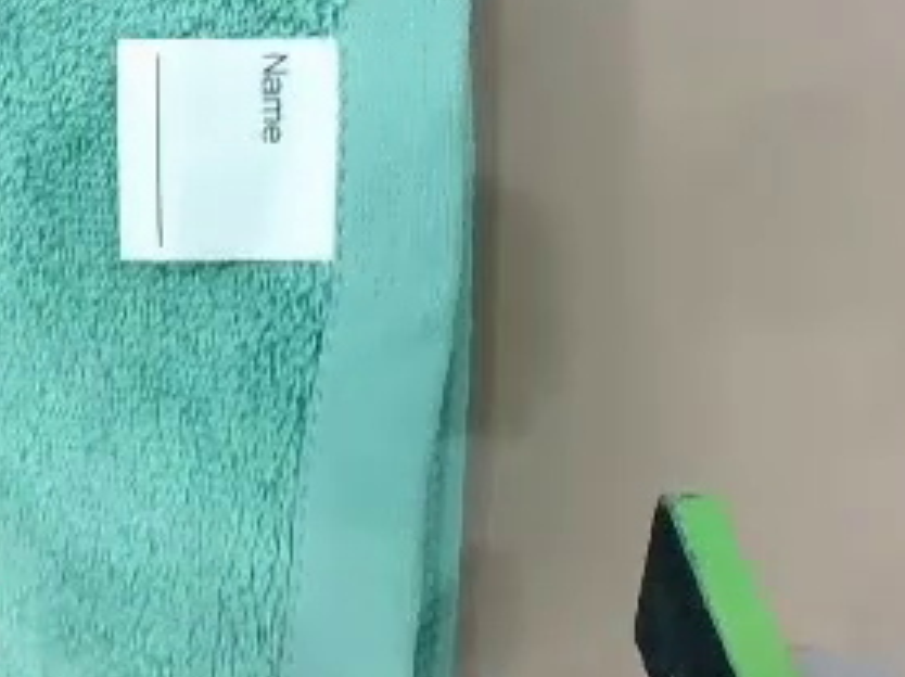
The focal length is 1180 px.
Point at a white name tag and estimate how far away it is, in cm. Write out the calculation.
Position in the image: (229, 151)
Endpoints: (229, 40), (229, 262)
Apparent size = 262 − 40 = 222 px
Real size ≈ 3.2 cm
Depth = focal length × real size ÷ apparent size = 1180 × 3.2 ÷ 222 = 17.0 cm
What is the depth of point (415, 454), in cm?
16.9
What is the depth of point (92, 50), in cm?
17.4
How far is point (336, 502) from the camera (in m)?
0.174
